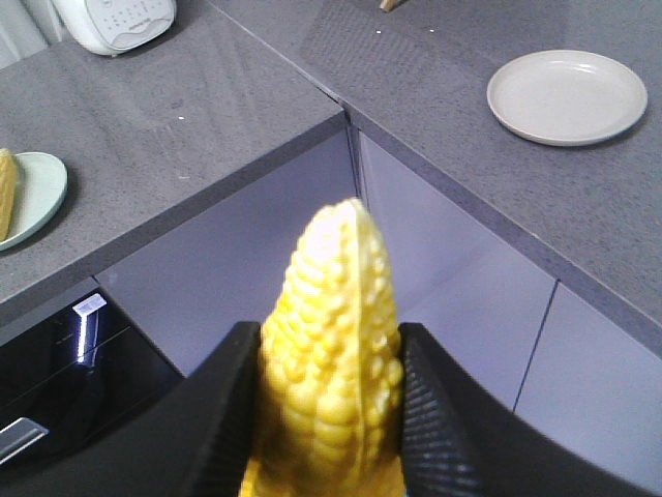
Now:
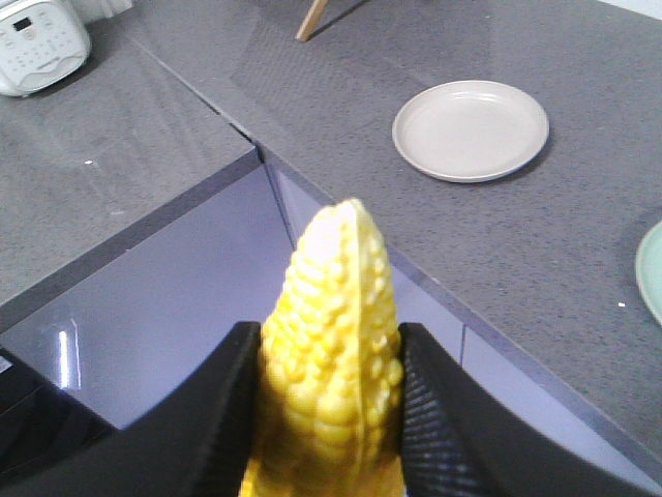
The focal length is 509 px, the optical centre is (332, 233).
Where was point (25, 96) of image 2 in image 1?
[114, 56]
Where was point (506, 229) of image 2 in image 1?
[605, 191]
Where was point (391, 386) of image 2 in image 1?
moved
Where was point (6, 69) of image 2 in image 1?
[101, 27]
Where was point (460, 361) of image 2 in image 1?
[543, 323]
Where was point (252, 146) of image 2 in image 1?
[340, 108]
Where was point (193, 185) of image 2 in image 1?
[285, 142]
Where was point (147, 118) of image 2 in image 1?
[235, 79]
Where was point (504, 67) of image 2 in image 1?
[594, 40]
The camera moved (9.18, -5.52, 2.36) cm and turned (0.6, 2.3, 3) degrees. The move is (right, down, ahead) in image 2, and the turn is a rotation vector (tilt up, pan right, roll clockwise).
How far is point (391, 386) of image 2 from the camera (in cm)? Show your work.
Match in image 1: it moved, so can't triangulate
Estimated depth ~ 10.6 cm
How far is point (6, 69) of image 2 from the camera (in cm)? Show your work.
Match in image 1: (101, 27)
Lens distortion: small
Corrected for the turn = (101, 27) rotated by (-0.6, -2.3, -3) degrees = (66, 42)
Parallax in x = 66 - 6 = 60 px
Pixels from centre = 66 - 332 = -266 px
Depth = (focal length * move right - pixels from centre * move ahead) / parallax = (509 * 9.18 - (-266) * 2.36) / 60 = (4672.62 - (-627.76)) / 60 = 5300.38 / 60 = 88.3 cm
